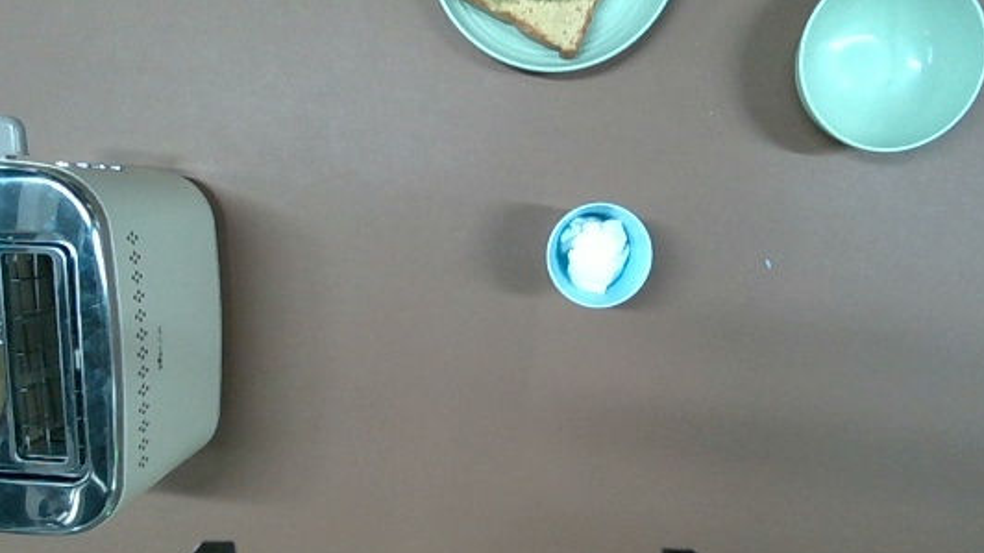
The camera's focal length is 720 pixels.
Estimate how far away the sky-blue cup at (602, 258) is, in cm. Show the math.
Actual span: about 8.1 cm
Endpoints: (563, 219), (635, 291)
Span in pixels = sqrt((635 - 563)^2 + (291 - 219)^2) = 102 px
Distance = focal length * actual span / span in pixels = 720 * 8.1 / 102 = 57.2 cm
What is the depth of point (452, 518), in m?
0.654
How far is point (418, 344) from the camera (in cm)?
63.0
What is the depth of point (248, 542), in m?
0.670
